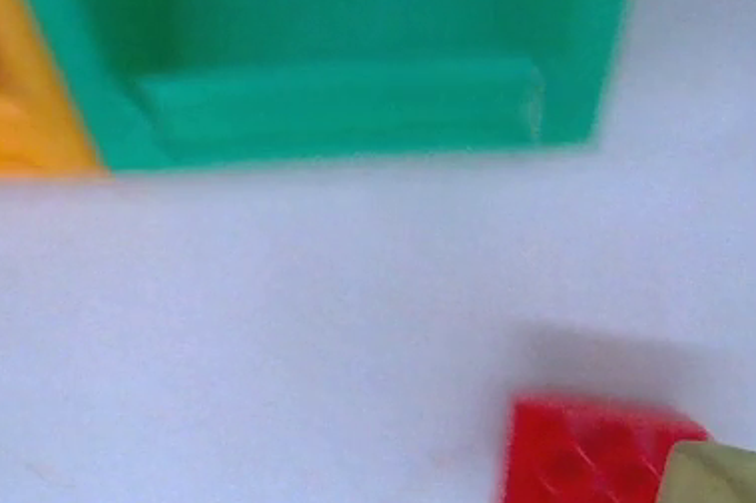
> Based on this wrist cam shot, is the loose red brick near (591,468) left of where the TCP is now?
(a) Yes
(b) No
(b)
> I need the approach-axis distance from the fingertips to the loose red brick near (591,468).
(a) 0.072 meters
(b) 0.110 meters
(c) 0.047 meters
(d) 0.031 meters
(a)
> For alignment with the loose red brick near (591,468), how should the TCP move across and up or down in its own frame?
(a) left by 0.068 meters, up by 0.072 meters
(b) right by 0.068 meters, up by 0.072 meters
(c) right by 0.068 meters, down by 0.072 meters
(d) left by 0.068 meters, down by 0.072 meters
(c)
